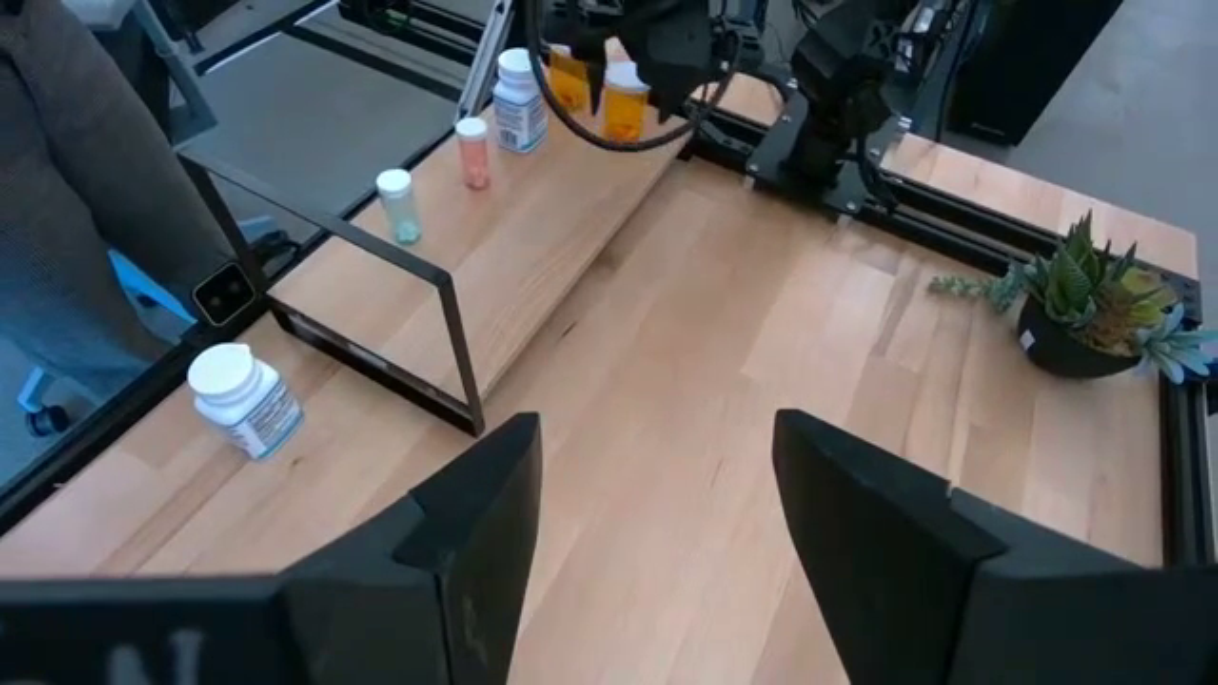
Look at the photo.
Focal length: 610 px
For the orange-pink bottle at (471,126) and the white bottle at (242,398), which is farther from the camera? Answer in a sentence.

Between the orange-pink bottle at (471,126) and the white bottle at (242,398), the more distant from the lens is the orange-pink bottle.

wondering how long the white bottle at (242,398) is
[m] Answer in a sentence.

At its longest, the white bottle at (242,398) measures roughly 0.086m.

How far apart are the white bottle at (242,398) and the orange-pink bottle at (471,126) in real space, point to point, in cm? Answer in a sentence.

As the crow flies, the white bottle at (242,398) to the orange-pink bottle at (471,126) is 28.5cm.

